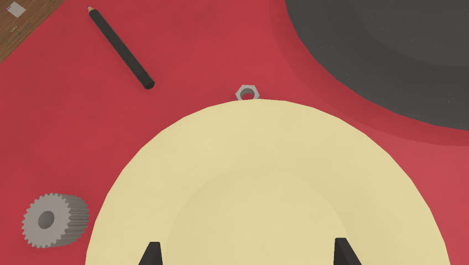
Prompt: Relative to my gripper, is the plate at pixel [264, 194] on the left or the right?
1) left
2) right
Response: 2) right

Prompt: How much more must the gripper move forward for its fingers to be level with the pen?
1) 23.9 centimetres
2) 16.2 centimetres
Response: 2) 16.2 centimetres

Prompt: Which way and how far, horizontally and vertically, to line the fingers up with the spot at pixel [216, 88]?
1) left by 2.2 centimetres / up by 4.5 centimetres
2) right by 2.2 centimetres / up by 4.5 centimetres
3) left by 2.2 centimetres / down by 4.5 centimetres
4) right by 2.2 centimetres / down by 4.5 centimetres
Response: 1) left by 2.2 centimetres / up by 4.5 centimetres

